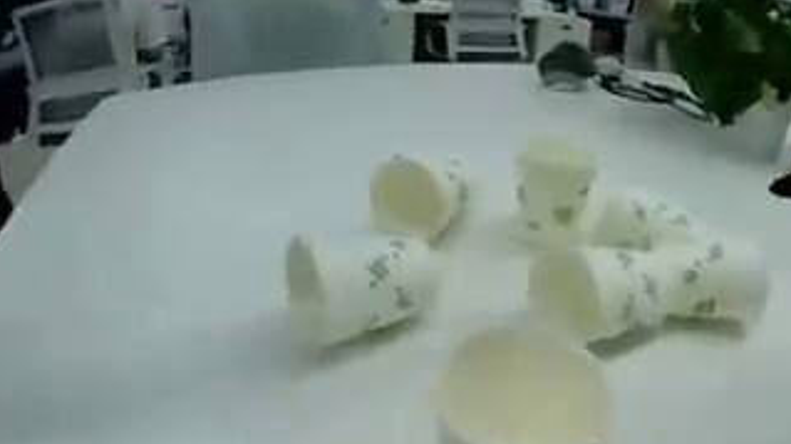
the potted plant @ (764, 60) ↔ the white paper cup @ (353, 284) distance: 71.7 centimetres.
the white paper cup @ (353, 284) size along longest axis: 9.5 centimetres.
the white paper cup @ (353, 284) real width: 5.9 centimetres.
greater camera distance (the potted plant @ (764, 60), the white paper cup @ (353, 284)): The potted plant.
